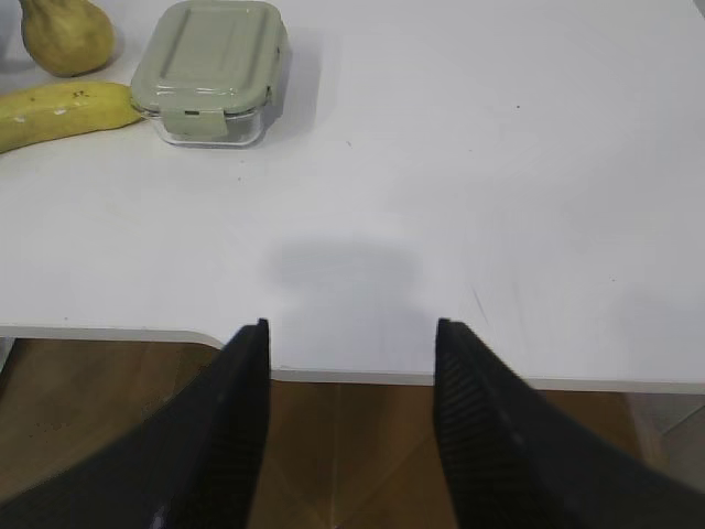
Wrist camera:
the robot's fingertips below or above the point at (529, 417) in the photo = above
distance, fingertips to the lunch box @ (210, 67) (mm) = 330
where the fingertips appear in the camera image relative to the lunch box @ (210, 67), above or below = below
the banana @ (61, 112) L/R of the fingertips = left
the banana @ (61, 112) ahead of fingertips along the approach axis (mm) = 336
